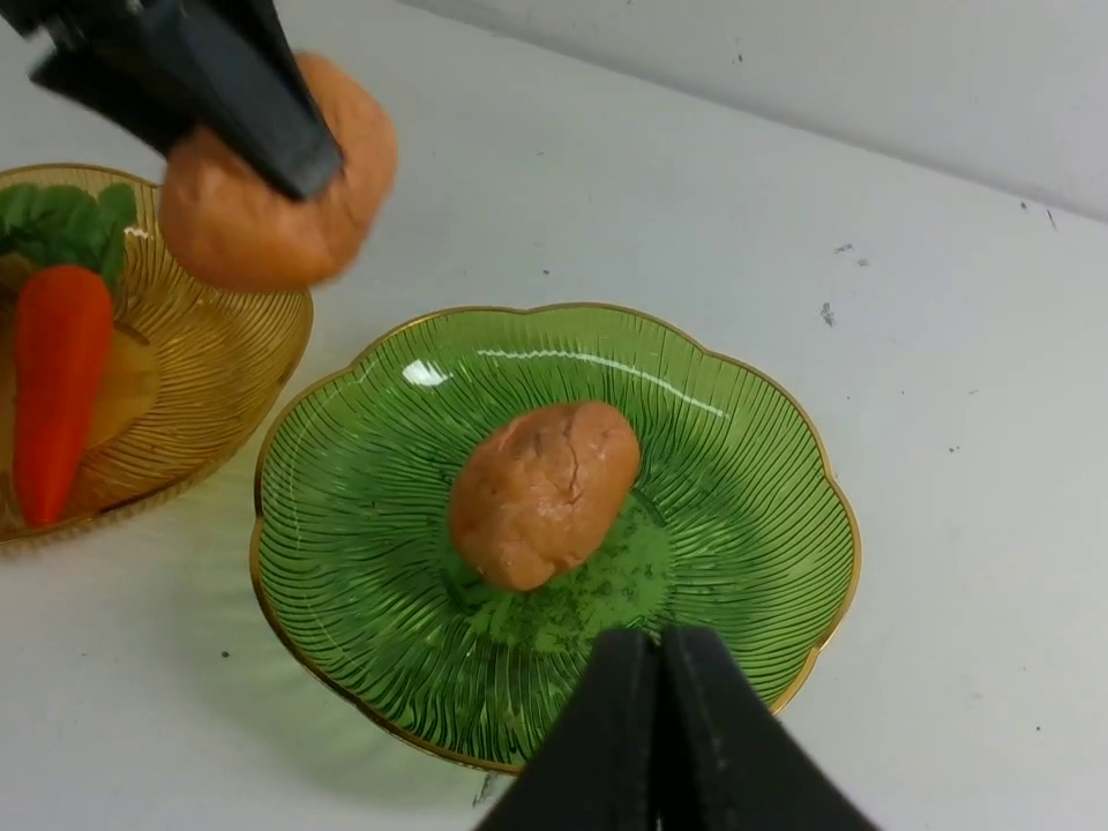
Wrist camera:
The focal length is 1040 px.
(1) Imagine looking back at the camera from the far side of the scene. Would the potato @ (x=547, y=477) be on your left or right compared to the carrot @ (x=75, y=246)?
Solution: left
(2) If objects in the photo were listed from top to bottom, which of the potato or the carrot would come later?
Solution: the potato
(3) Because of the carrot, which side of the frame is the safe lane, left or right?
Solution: right
